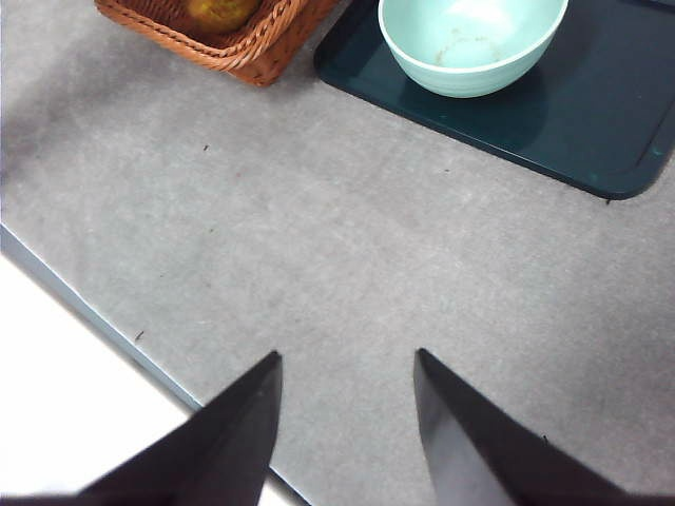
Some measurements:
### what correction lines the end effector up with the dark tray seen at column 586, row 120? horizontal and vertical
right by 0.161 metres and up by 0.038 metres

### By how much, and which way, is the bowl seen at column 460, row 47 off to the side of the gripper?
right by 0.087 metres

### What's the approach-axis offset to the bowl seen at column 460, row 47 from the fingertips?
0.293 metres

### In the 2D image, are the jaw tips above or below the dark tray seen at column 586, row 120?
below

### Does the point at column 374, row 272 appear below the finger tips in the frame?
no

